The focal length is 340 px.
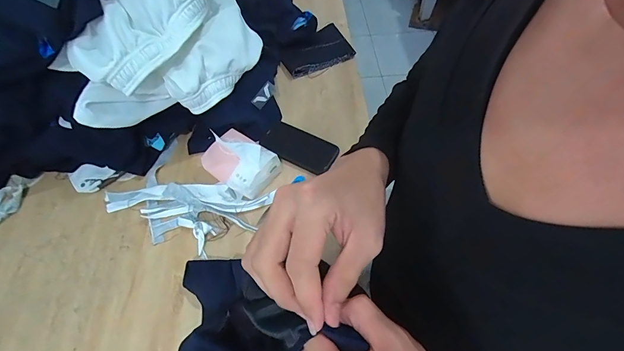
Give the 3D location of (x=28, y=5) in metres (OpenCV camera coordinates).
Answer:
(-0.428, -0.256, 0.509)

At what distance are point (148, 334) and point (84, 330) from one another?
0.337ft

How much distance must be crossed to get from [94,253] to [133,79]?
0.304 metres

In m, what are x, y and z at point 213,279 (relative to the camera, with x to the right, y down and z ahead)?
(-0.150, 0.157, 0.513)

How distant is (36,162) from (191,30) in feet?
1.286

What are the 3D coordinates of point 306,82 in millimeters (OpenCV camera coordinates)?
(-14, -219, 806)

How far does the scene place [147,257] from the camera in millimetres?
577

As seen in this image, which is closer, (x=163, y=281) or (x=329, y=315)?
(x=329, y=315)

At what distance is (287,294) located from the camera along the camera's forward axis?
0.247m

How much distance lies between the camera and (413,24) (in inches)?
90.06

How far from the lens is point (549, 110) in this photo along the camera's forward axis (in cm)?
18.1

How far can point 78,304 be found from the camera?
1.763 feet

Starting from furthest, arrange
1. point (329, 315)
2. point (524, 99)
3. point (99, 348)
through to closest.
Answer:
point (99, 348) → point (329, 315) → point (524, 99)

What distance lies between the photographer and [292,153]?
2.216 feet

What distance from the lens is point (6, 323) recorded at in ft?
1.725

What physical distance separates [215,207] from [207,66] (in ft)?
0.830

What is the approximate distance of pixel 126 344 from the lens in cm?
50.0

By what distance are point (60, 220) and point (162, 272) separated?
23.7cm

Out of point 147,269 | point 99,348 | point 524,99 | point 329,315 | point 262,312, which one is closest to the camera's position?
point 524,99

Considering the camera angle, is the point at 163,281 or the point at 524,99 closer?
the point at 524,99

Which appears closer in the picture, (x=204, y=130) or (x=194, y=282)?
(x=194, y=282)

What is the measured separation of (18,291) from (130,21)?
18.86 inches

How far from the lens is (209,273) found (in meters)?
0.520
